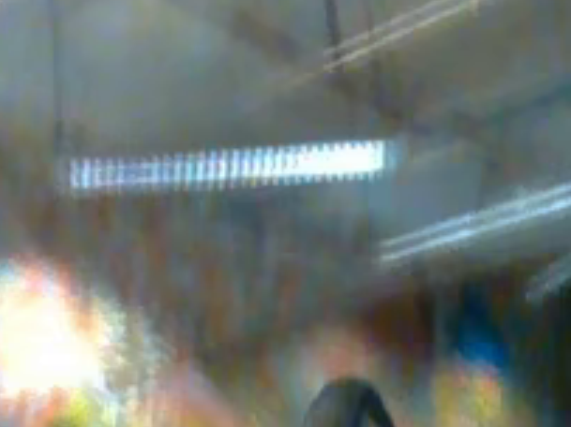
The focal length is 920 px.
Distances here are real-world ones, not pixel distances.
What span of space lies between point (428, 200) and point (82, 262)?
1282 mm

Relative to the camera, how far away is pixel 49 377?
2.72 meters

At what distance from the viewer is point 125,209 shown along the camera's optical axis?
3.15 metres

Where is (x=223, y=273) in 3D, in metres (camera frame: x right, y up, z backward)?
(-0.225, -0.224, -3.390)

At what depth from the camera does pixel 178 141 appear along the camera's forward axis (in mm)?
3101

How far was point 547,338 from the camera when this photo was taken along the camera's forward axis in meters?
3.39

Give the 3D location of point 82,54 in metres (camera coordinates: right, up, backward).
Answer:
(-0.595, 0.469, -2.721)

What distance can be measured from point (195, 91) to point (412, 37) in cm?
69.4

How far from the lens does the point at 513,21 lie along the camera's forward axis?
2.66 meters

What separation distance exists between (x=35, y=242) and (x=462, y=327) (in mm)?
1632

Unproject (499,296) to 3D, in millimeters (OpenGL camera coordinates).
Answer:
(810, -314, -3429)

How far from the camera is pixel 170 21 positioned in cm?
259.7

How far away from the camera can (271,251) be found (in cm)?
352.7

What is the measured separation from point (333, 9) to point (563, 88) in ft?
2.80

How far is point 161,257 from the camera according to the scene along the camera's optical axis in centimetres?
321.4

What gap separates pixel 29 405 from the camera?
2.64 m
